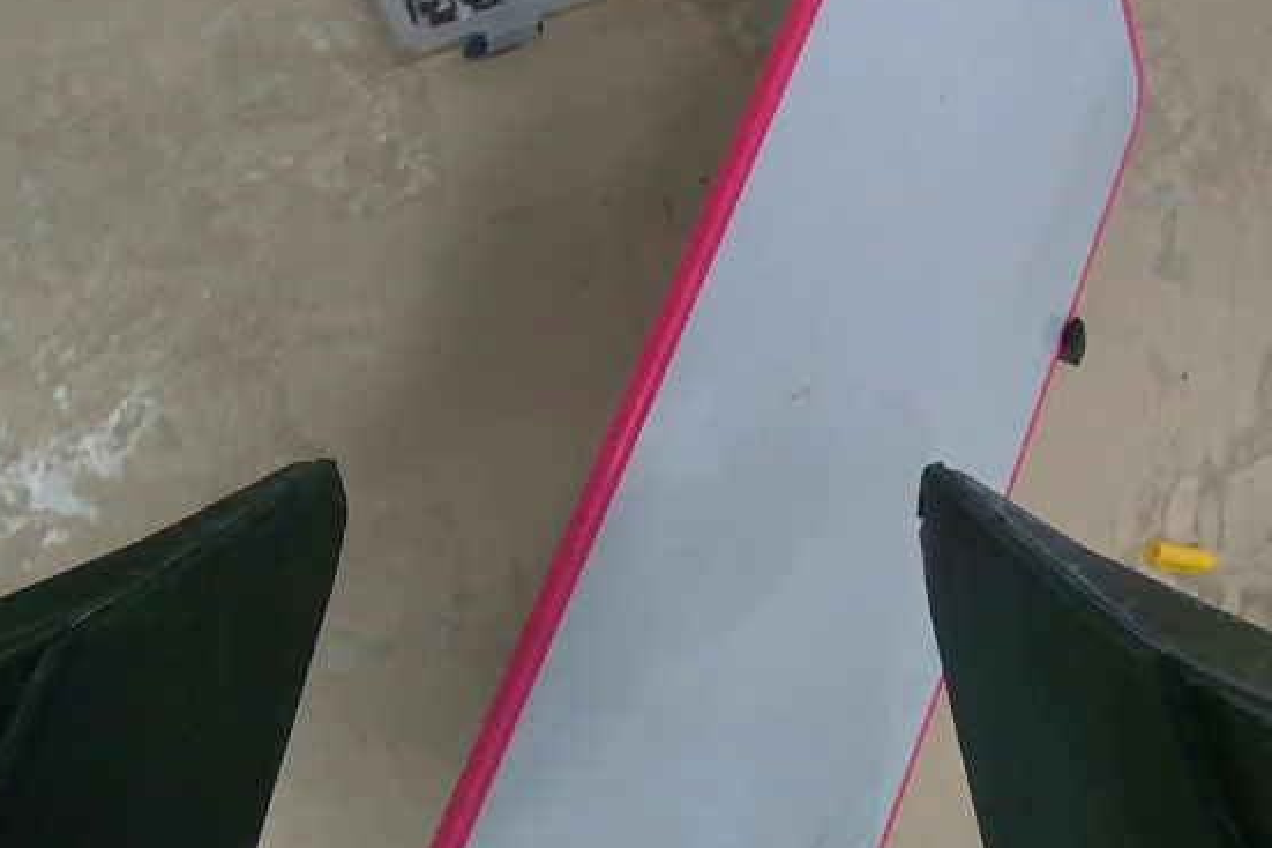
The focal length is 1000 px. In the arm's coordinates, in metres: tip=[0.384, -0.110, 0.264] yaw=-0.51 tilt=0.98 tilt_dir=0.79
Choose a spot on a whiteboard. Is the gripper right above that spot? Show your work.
Whiteboard: pixel (707, 719)
Going straight down, the gripper lands at: (404, 440)
Error right in the picture: about 0.067 m
Error up in the picture: about -0.073 m
Picture right, in the arm's axes = (cos(yaw), sin(yaw)) = (cos(-0.51), sin(-0.51)) = (0.873, -0.488)
Picture up, in the arm's axes = (-sin(yaw), cos(yaw)) = (0.488, 0.873)
Move = error right * picture right + error up * picture up = 0.067 * (0.873, -0.488) + (-0.073) * (0.488, 0.873) = (0.023, -0.096) m
Goal = tip + move = (0.384, -0.110) + (0.023, -0.096) = (0.407, -0.206) m
Length of the move = sqrt(0.023^2 + (-0.096)^2) = 0.099 m
Lined up (within 0.02 m)? 0.099 >= 0.02, so no
